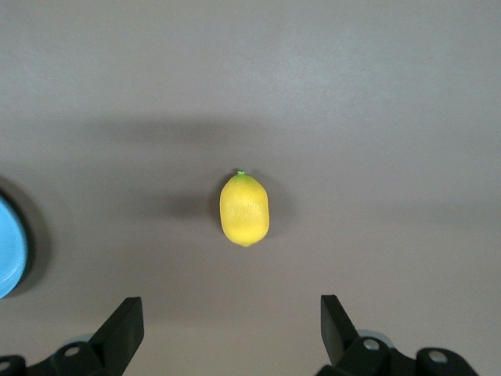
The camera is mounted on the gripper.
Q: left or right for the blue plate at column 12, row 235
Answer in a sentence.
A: Measured against the claw, the blue plate at column 12, row 235 lies left.
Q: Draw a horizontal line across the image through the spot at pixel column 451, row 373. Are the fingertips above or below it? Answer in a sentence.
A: In the image, the fingertips are above the spot at pixel column 451, row 373.
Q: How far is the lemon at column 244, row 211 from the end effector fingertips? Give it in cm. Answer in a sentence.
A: The straight-line distance between the gripper tips and the lemon at column 244, row 211 is 18.6 centimeters.
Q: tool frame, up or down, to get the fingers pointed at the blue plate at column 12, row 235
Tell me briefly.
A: Move down.
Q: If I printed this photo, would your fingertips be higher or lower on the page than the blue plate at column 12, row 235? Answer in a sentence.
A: In the photo, the fingertips appear lower than the blue plate at column 12, row 235.
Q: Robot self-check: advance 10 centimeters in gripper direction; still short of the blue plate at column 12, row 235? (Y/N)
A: Y
